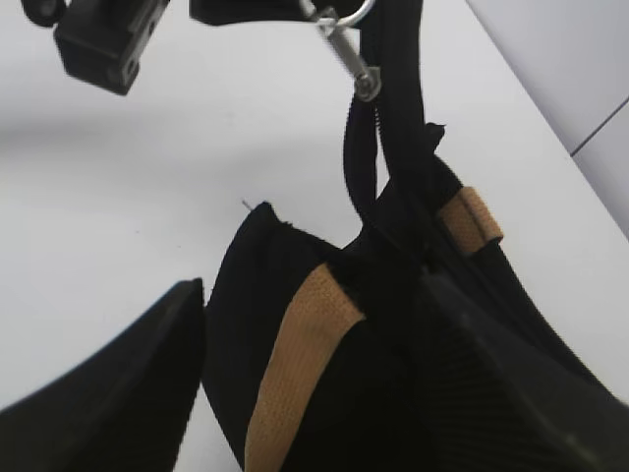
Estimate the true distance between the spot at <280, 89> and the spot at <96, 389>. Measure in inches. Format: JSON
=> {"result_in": 17}
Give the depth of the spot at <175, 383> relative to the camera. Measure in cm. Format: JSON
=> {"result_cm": 10}
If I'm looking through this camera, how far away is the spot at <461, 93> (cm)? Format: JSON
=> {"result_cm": 49}
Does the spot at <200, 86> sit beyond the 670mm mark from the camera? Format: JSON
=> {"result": false}
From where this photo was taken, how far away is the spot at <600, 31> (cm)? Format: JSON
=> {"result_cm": 47}
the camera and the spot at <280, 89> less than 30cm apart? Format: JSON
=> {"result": false}
